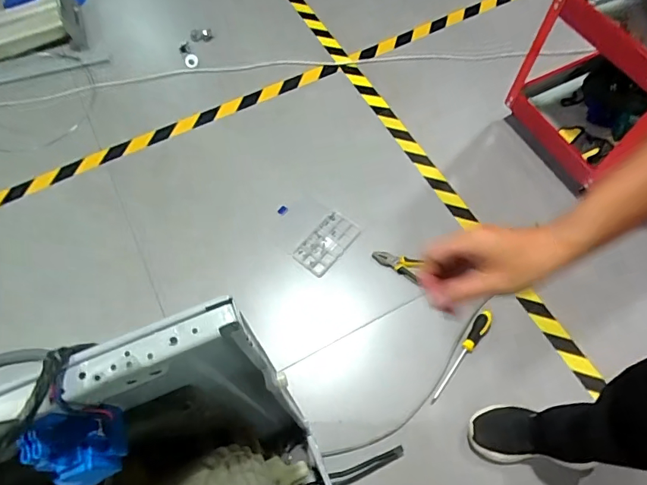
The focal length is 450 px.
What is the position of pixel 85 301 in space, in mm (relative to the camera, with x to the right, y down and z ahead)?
(-653, 163, 1252)

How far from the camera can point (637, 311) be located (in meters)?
1.248

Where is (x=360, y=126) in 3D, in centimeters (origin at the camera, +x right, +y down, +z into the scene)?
(10.9, -33.9, 132.2)

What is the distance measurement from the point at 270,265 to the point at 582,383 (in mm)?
775

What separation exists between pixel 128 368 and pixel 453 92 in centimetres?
135.7

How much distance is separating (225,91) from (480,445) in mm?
1244

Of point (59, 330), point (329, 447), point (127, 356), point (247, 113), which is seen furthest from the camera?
point (247, 113)

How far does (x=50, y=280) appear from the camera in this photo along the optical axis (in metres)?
1.215

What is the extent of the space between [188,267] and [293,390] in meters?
0.402

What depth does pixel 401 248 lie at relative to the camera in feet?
3.979

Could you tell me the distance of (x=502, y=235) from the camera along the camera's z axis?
38.2 cm

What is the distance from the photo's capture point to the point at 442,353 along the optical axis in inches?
40.83

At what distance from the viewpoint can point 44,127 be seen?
140.2cm

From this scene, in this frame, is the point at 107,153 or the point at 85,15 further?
the point at 85,15

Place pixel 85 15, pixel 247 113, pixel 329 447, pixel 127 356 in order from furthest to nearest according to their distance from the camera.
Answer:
pixel 85 15, pixel 247 113, pixel 329 447, pixel 127 356

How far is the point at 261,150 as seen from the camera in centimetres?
130.4

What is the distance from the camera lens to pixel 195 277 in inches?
44.71

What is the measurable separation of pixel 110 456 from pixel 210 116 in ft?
4.005

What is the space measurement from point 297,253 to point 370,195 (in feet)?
0.837

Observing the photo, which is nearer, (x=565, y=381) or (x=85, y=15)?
(x=565, y=381)

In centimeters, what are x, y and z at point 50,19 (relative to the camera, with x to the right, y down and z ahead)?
(-88.6, -72.5, 147.7)

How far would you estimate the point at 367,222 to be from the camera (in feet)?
3.856

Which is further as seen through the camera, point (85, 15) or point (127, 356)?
point (85, 15)
